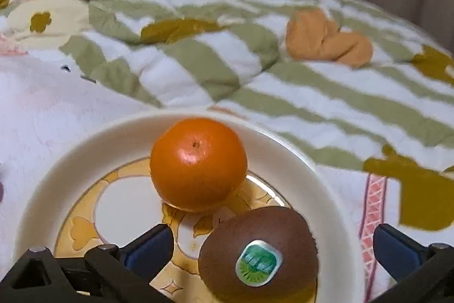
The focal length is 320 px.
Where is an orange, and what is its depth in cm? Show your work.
Location: (198, 160)
Opposite edges: (160, 196), (235, 132)
Apparent size = √((235 − 160)² + (196 − 132)²) = 99 px
Actual size ≈ 5.8 cm
Distance = focal length × actual size ÷ apparent size = 320 × 5.8 ÷ 99 = 18.7 cm
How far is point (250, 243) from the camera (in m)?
0.150
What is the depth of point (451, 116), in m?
0.624
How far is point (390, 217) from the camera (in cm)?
23.1
